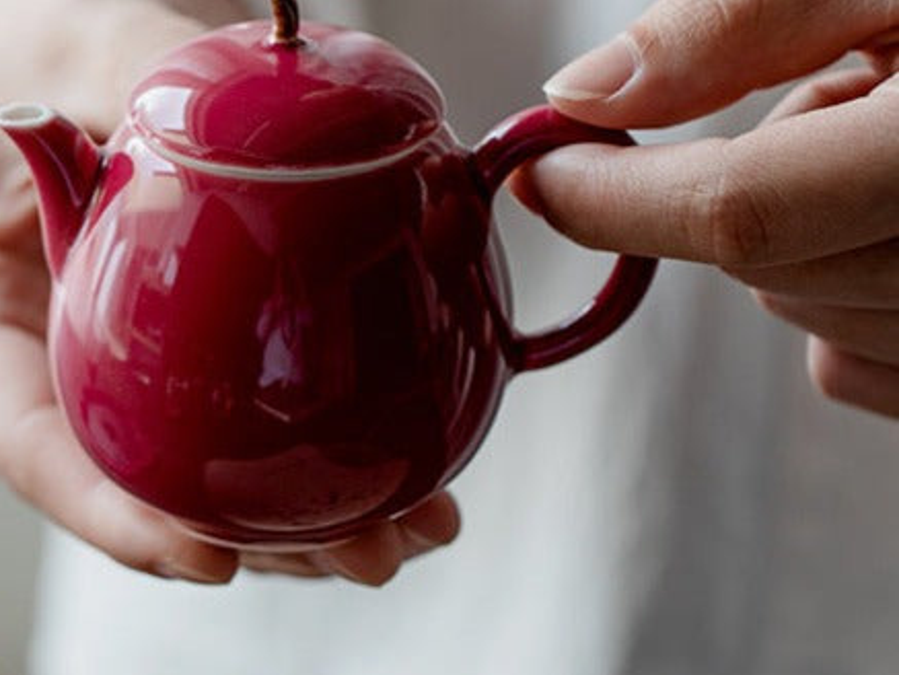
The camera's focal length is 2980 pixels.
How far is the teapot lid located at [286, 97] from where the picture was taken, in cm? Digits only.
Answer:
47.5
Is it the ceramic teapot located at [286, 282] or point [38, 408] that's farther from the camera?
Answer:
point [38, 408]
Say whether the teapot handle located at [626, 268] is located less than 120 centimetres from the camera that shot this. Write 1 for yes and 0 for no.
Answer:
1
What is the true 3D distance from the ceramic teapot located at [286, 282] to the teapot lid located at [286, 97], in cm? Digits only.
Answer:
2.9
